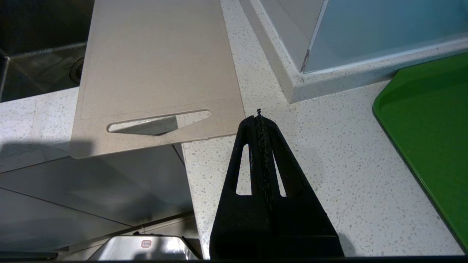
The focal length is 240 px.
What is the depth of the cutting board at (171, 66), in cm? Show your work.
Actual size: about 26.7 cm
Opposite edges: (81, 80), (232, 57)
Size in the image = sqrt((232 - 81)^2 + (80 - 57)^2) = 153 px
Depth = focal length * actual size / size in the image = 240 * 26.7 / 153 = 41.9 cm
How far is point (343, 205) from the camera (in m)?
0.28
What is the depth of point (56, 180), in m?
0.43
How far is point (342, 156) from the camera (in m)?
0.31
